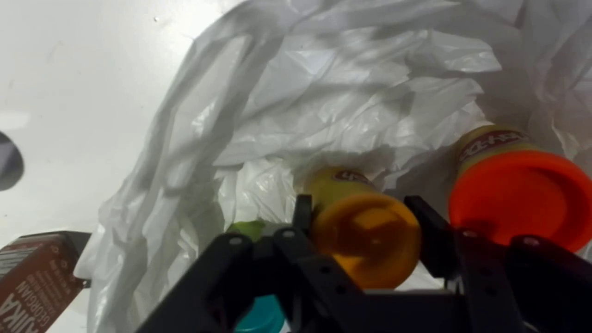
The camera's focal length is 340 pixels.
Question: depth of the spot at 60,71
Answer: About 17.9 cm

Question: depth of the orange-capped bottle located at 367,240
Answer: About 14.2 cm

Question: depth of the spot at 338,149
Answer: About 17.7 cm

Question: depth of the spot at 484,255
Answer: About 10.5 cm

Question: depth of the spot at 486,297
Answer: About 8.5 cm

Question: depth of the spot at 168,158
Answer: About 13.7 cm

